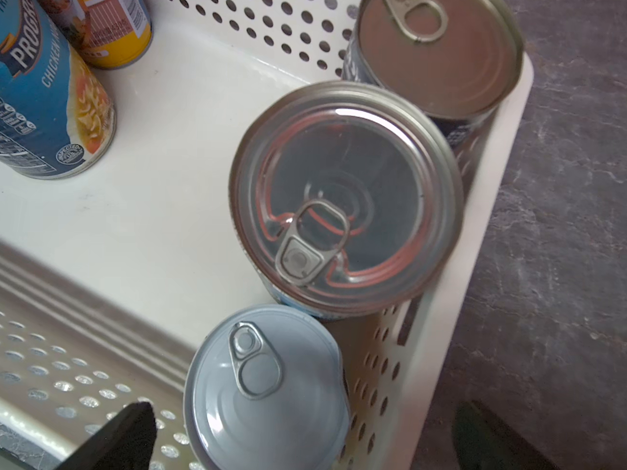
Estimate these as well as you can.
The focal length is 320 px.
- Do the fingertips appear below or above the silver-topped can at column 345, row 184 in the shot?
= below
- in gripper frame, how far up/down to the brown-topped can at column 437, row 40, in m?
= up: 0.097
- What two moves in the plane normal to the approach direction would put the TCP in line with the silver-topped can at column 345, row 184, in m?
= right: 0.017, then up: 0.050
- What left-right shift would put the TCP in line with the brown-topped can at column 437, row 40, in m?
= right: 0.060
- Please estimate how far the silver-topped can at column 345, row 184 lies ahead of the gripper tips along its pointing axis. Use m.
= 0.057
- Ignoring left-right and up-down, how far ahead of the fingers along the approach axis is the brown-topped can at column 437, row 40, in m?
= 0.101
